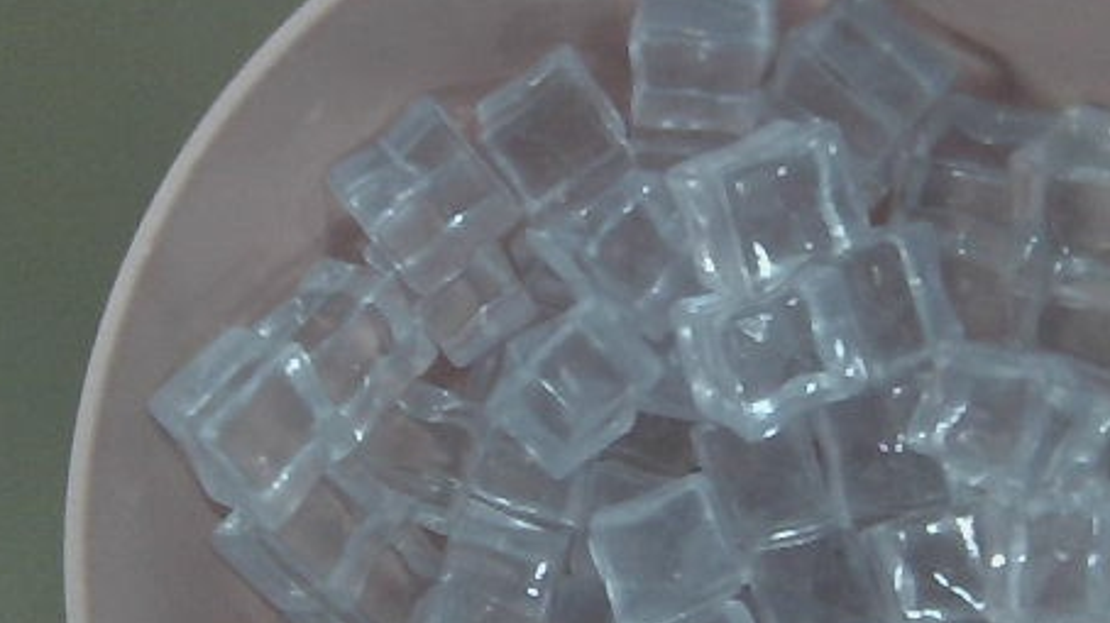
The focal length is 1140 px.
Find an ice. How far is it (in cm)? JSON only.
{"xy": [702, 25], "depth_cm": 18.3}
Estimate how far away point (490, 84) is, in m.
0.196
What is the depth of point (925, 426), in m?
0.188
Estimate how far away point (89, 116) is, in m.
0.295
